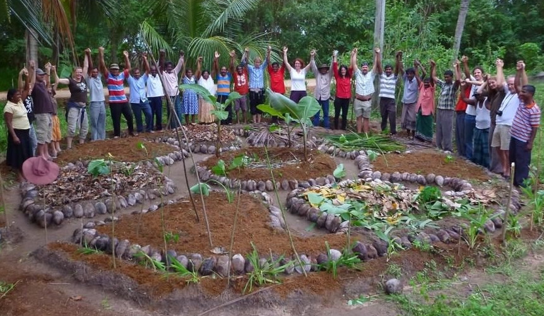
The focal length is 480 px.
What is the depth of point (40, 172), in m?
4.70
